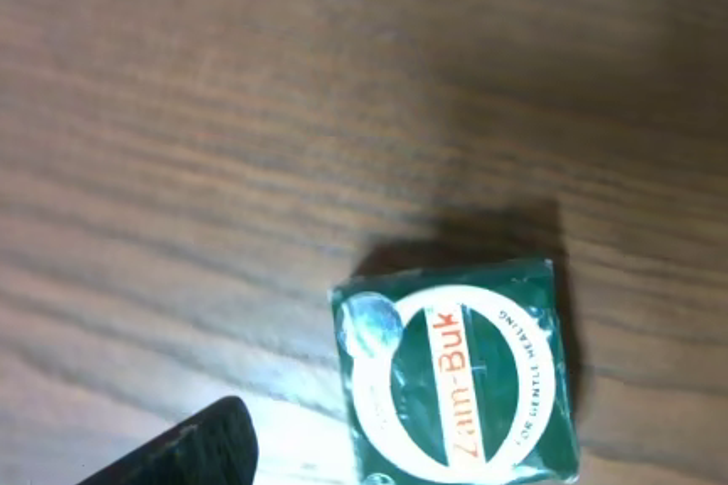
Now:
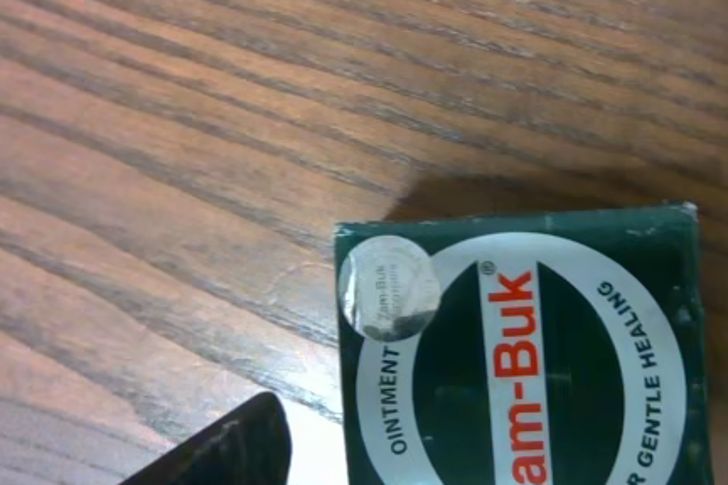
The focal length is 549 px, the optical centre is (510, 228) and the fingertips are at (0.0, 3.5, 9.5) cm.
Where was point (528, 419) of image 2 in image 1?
[462, 396]
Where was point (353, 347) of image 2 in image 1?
[347, 364]
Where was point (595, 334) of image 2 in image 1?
[498, 341]
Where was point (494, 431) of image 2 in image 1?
[442, 406]
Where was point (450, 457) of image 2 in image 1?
[416, 425]
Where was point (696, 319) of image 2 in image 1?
[555, 328]
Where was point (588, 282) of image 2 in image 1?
[492, 311]
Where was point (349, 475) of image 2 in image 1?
[353, 446]
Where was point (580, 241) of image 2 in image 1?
[484, 287]
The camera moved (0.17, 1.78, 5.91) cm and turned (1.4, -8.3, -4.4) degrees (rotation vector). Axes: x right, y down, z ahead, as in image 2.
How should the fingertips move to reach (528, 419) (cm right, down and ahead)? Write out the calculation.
Match in image 1: (462, 396)
Lens distortion: small
Without the rotation = (462, 396) rotated by (-1.4, 8.3, 4.4) degrees = (528, 409)
Shift in y = 409 - 419 = -10 px
Pixels from centre = 409 - 228 = 181 px
Depth = (focal length * move down - pixels from centre * move ahead) / shift = (549 * 1.78 - 181 * 5.91) / (-10) = (977.22 - 1069.71) / (-10) = -92.49 / (-10) = 9.2 cm
Right of the camera = (x - centre x) * depth / focal length = (528 - 510) * 9.2 / 549 = 0.3 cm
Down from the camera = (y - centre y) * depth / focal length = (419 - 228) * 9.2 / 549 = 3.2 cm
Offset = (right, down, depth) - fingertips = (0.3, 3.2, 9.2) - (0.0, 3.5, 9.5) = (0.3, -0.3, -0.3) cm
If I closed now, would that point be between the fingertips? yes
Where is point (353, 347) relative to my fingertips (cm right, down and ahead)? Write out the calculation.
Match in image 1: (347, 364)
Lens distortion: small
Without the rotation = (347, 364) rotated by (-1.4, 8.3, 4.4) degrees = (420, 364)
Shift in x = 420 - 353 = 67 px
Pixels from centre = 420 - 510 = -90 px
Depth = (focal length * move right - pixels from centre * move ahead) / shift = (549 * 0.17 - (-90) * 5.91) / 67 = (93.33 - (-531.9)) / 67 = 625.23 / 67 = 9.3 cm
Right of the camera = (x - centre x) * depth / focal length = (353 - 510) * 9.3 / 549 = -2.7 cm
Down from the camera = (y - centre y) * depth / focal length = (347 - 228) * 9.3 / 549 = 2.0 cm
Offset = (right, down, depth) - fingertips = (-2.7, 2.0, 9.3) - (0.0, 3.5, 9.5) = (-2.7, -1.5, -0.2) cm
If I closed now, would that point be between the fingertips? maybe
